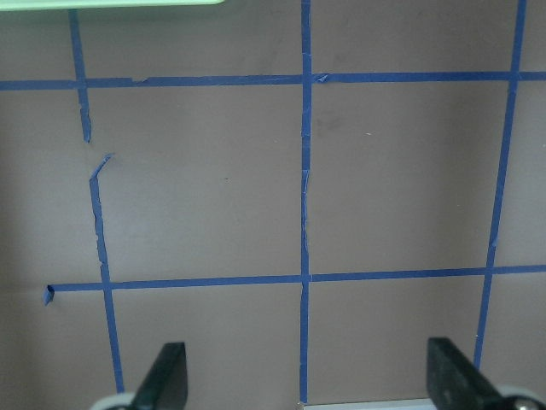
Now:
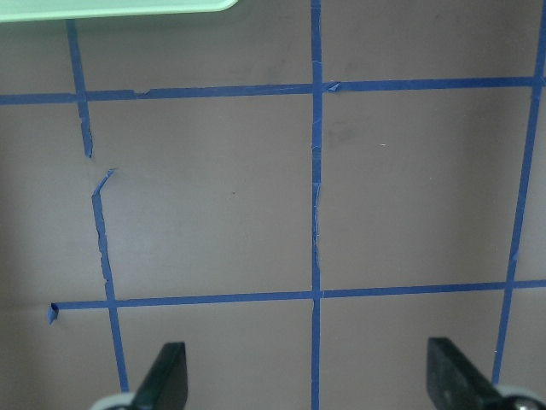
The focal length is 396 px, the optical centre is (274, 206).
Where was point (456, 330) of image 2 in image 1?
[439, 314]
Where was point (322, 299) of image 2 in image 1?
[310, 283]
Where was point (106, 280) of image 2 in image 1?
[101, 262]
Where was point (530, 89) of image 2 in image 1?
[507, 83]
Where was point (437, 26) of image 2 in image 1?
[419, 22]
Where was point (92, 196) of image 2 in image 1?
[90, 180]
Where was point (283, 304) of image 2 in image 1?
[273, 288]
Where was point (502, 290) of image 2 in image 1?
[482, 276]
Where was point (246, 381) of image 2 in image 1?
[237, 363]
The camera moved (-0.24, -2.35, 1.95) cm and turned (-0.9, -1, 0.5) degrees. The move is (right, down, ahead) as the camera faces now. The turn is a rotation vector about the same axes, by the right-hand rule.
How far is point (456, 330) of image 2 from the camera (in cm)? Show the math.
Match in image 1: (439, 314)
Lens distortion: small
Without the rotation = (439, 314) rotated by (0.9, 1, -0.5) degrees = (447, 307)
Disparity in y = 307 - 330 = -23 px
Pixels from centre = 307 - 206 = 101 px
Depth = (focal length * move down - pixels from centre * move ahead) / disparity = (396 * (-2.35) - 101 * 1.95) / (-23) = (-930.6 - 196.95) / (-23) = -1127.55 / (-23) = 49.0 cm
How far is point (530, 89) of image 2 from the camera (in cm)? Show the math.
Match in image 1: (507, 83)
Lens distortion: small
Without the rotation = (507, 83) rotated by (0.9, 1, -0.5) degrees = (516, 73)
Disparity in y = 73 - 89 = -16 px
Pixels from centre = 73 - 206 = -133 px
Depth = (focal length * move down - pixels from centre * move ahead) / disparity = (396 * (-2.35) - (-133) * 1.95) / (-16) = (-930.6 - (-259.35)) / (-16) = -671.25 / (-16) = 42.0 cm
